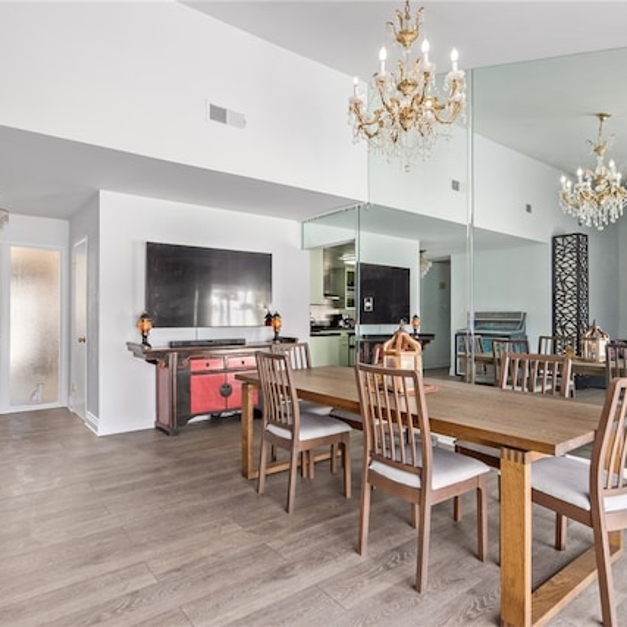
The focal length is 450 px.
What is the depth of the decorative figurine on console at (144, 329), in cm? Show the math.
Endpoints: (145, 311), (145, 348)
Physical size ≈ 38.2 cm
Size in pixels = 348 - 311 = 37 px
Distance = focal length × physical size / size in pixels = 450 × 38.2 / 37 = 464.6 cm
